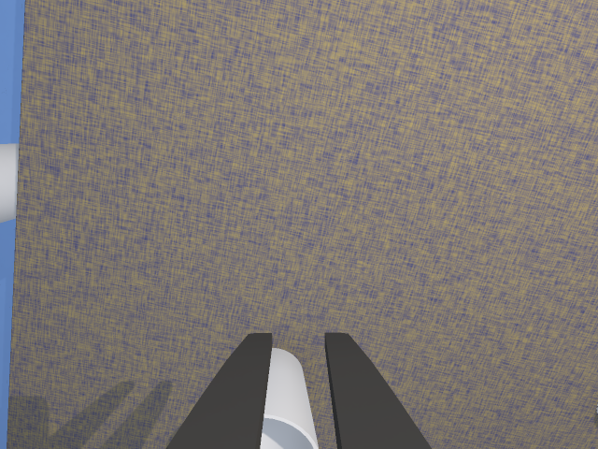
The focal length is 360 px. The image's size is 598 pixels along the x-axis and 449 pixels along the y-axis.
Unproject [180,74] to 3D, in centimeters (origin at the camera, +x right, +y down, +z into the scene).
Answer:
(-10.0, -12.7, 30.6)

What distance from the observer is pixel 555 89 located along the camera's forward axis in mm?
305

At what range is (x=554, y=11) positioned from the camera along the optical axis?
0.955ft

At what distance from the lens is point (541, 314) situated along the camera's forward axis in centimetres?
35.6

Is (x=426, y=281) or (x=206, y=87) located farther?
(x=426, y=281)

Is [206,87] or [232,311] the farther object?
[232,311]

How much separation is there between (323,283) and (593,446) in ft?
1.155

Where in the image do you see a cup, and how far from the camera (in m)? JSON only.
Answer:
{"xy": [287, 406], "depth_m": 0.280}

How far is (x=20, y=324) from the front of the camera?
1.198 ft

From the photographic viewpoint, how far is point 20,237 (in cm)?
34.3

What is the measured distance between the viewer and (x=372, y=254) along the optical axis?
343 mm

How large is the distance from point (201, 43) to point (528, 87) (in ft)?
0.908

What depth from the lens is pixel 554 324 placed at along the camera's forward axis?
358mm

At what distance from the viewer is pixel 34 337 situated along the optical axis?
0.369m

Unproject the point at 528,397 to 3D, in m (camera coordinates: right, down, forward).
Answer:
(0.241, 0.181, 0.379)

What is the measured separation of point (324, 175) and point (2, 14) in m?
1.200

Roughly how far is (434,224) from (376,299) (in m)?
0.091
